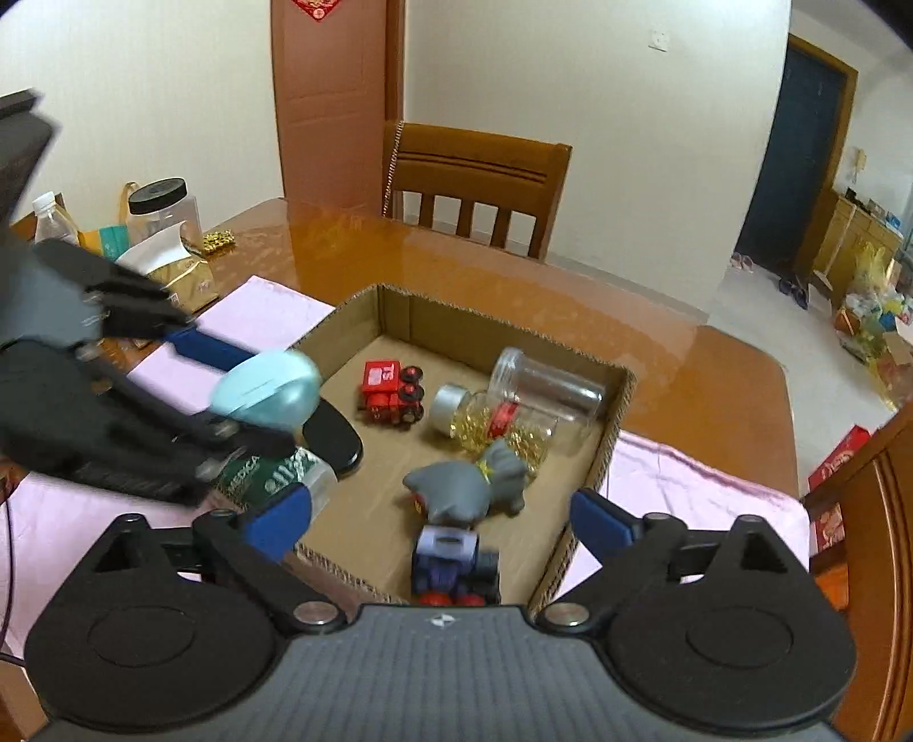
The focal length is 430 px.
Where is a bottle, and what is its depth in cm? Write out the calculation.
Location: (464, 415)
Edges: (432, 402), (547, 449)
Apparent size = √((547 - 432)² + (449 - 402)²) = 124 px
Actual size ≈ 9.3 cm
Distance from the camera = focal length × actual size / apparent size = 430 × 9.3 / 124 = 32.3 cm
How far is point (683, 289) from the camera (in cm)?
182.9
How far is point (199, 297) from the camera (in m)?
0.473
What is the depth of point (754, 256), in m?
2.665
